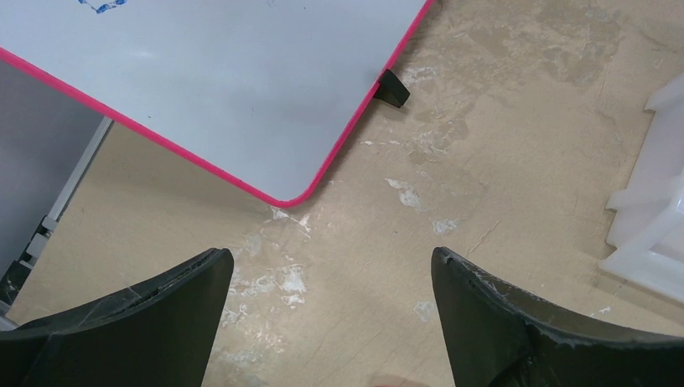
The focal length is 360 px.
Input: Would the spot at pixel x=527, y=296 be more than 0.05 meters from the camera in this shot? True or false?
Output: True.
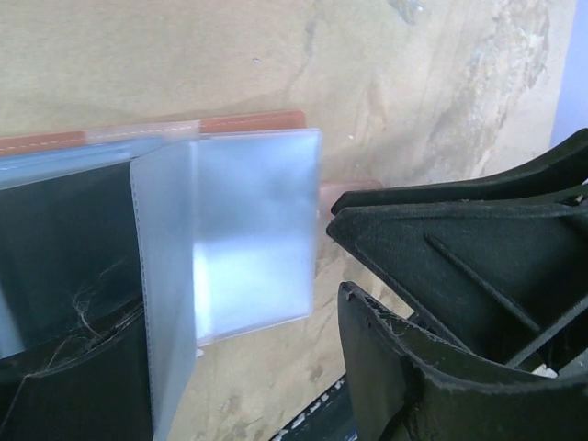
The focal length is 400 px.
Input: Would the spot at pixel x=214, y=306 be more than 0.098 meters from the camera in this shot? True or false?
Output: True.
